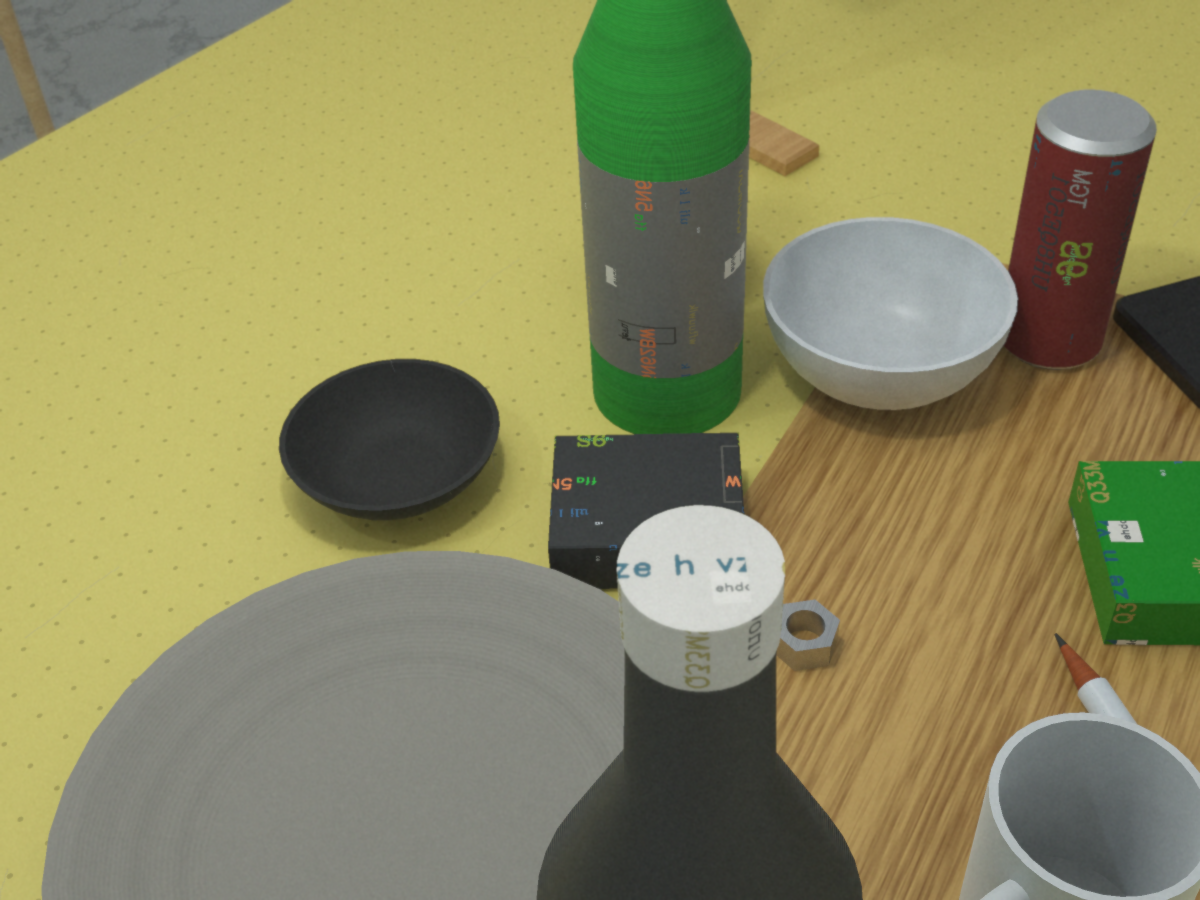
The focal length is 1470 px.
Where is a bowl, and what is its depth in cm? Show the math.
Position in the image: (390, 438)
Edges: (279, 440), (496, 440)
Apparent span = 496 − 279 = 217 px
Actual span ≈ 10.2 cm
Distance = focal length × actual span ÷ apparent span = 1470 × 10.2 ÷ 217 = 69.1 cm
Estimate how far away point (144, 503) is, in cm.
70.9
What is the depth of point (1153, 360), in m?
0.74
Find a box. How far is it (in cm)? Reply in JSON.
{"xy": [631, 492], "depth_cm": 65.8}
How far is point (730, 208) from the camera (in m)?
0.65
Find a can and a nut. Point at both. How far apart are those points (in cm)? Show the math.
Can: at (1076, 224), depth ≈ 68.1 cm
Nut: at (811, 622), depth ≈ 62.9 cm
Offset across the image ≈ 22.1 cm
Depth offset = 68.1 − 62.9 = 5.2 cm
Straight-line distance = √(offset across the image² + depth offset²) = √(22.1² + 5.2²) = 22.7 cm
